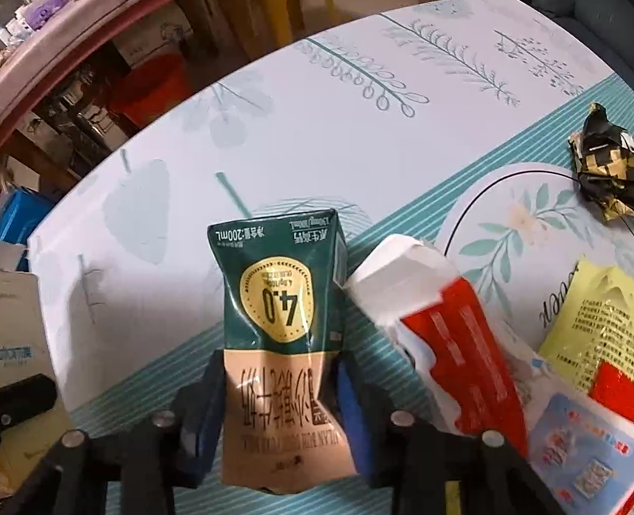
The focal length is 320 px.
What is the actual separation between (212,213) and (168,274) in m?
0.043

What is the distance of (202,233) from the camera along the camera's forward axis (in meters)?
0.167

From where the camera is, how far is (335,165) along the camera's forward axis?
0.562 feet

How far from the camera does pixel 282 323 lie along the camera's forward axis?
107mm

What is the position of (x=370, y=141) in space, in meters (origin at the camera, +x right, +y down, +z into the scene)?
(0.032, -0.068, 0.175)

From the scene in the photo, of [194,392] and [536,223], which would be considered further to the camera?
[536,223]

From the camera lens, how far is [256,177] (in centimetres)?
17.5

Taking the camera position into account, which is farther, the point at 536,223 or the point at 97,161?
the point at 97,161

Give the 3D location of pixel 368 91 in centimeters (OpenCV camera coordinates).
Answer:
(3.7, -11.3, 19.0)

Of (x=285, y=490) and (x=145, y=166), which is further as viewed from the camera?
(x=145, y=166)

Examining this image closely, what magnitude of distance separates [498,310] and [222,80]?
0.246 meters

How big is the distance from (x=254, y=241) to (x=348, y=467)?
0.090 m

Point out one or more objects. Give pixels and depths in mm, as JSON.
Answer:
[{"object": "milk carton", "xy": [281, 333], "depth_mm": 106}]

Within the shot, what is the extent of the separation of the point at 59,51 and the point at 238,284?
796mm

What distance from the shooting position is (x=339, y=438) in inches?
3.79

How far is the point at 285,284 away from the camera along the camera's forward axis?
11.1cm

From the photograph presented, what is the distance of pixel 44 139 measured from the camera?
926mm

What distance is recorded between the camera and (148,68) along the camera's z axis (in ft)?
2.972
